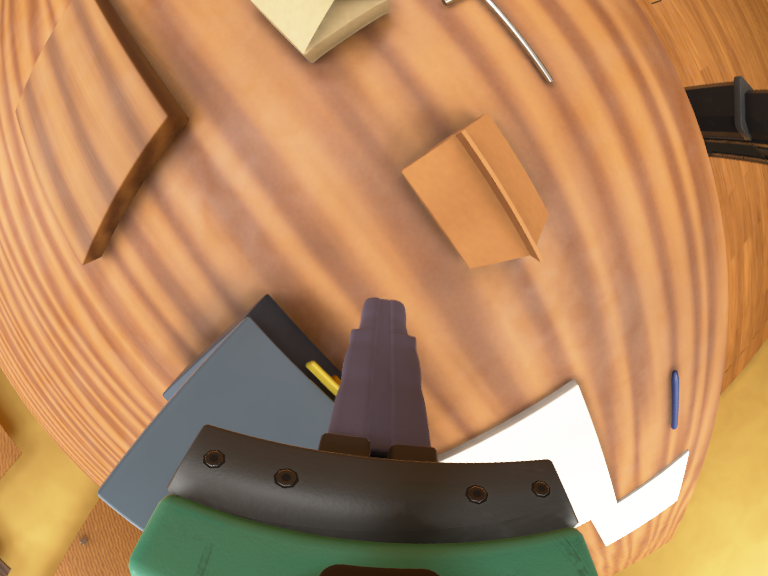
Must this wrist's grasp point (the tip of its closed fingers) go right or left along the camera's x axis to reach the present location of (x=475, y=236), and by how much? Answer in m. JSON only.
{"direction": "right", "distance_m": 0.056}

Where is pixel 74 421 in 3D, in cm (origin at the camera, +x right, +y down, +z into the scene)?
(-61.6, 26.6, 35.3)

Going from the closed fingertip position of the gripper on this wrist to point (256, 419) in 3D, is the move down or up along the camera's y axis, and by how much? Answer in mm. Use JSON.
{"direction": "down", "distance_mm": 61}

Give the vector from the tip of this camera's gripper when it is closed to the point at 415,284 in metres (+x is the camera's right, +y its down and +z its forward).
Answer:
(0.024, -0.016, 0.062)

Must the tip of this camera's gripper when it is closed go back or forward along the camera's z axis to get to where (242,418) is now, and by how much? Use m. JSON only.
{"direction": "back", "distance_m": 0.018}

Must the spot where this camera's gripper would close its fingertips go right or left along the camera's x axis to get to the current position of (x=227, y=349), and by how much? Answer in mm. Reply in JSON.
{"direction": "left", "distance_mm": 90}

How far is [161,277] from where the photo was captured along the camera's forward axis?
23.3cm

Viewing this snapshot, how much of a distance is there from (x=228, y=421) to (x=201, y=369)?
0.104 feet

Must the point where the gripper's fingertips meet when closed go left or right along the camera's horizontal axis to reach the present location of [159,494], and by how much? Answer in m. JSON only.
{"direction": "left", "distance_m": 0.105}

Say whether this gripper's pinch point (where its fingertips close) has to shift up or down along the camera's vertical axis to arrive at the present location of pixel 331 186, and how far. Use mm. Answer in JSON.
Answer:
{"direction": "up", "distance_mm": 84}

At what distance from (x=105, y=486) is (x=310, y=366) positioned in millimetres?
146

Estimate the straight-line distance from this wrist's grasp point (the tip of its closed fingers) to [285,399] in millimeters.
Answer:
82

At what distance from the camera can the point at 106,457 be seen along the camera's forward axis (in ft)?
1.257

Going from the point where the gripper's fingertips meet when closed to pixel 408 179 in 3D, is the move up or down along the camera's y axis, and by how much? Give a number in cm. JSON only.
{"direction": "up", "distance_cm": 8.0}

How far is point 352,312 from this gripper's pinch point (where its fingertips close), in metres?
0.076

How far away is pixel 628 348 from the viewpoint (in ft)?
0.813

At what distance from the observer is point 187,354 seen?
0.862 feet

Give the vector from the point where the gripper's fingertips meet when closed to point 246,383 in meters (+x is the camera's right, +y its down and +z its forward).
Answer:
(-0.079, 0.042, -0.007)

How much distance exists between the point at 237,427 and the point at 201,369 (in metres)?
0.037

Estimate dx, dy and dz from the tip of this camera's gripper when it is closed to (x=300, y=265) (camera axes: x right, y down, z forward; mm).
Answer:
(-62, -30, 59)
